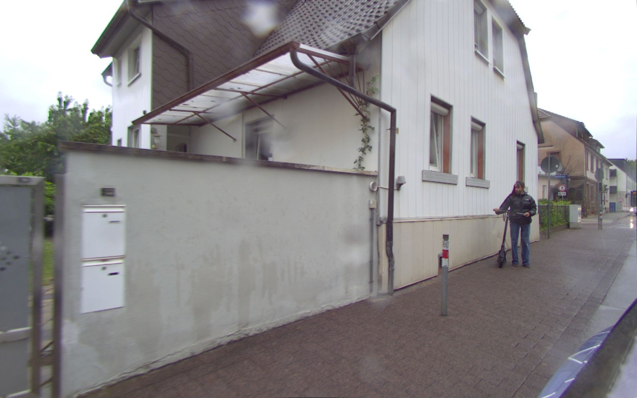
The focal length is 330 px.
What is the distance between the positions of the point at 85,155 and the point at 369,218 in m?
21.1

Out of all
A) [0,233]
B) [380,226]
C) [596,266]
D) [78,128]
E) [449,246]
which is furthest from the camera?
[78,128]

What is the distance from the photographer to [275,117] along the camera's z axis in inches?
248

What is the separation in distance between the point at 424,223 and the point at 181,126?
7.19 m

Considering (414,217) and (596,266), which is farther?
(596,266)

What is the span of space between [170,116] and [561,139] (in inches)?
1466

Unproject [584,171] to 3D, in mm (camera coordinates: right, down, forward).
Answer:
(25414, -2131, 30930)

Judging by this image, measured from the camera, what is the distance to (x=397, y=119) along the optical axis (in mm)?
4924

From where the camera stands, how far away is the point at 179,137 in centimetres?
968

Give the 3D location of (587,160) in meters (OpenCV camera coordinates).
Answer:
(25.58, -3.17, 30.84)

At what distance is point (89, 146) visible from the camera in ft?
62.3

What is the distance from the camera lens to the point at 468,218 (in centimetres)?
668

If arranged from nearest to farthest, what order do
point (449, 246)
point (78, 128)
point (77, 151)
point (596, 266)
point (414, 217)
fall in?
1. point (414, 217)
2. point (449, 246)
3. point (596, 266)
4. point (77, 151)
5. point (78, 128)

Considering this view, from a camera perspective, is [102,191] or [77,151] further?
[77,151]

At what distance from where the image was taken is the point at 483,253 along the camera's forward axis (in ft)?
23.8

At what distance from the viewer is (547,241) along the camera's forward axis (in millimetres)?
10282

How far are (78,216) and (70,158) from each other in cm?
2050

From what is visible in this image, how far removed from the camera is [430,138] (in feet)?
18.3

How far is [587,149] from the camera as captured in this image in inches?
1215

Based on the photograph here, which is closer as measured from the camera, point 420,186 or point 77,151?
point 420,186

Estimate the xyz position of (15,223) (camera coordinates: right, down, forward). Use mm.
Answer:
(-2133, 191, 2347)

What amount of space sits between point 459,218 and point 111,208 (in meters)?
5.77

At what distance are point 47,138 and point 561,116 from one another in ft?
142
